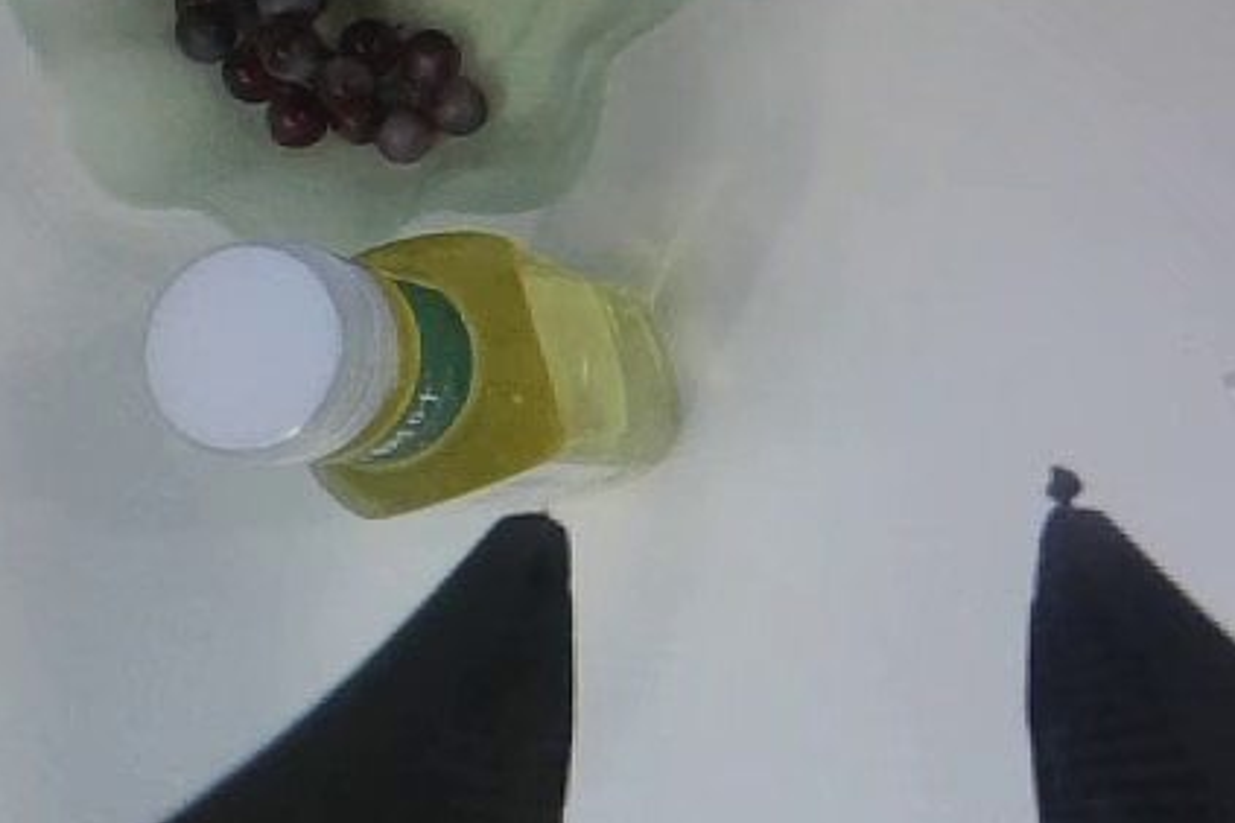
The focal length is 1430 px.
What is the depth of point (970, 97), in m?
0.45
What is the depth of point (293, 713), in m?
0.46
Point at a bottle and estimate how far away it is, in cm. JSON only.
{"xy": [442, 366], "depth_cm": 29.5}
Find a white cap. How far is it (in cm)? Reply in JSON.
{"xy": [275, 351], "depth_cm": 25.7}
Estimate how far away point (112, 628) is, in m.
0.47
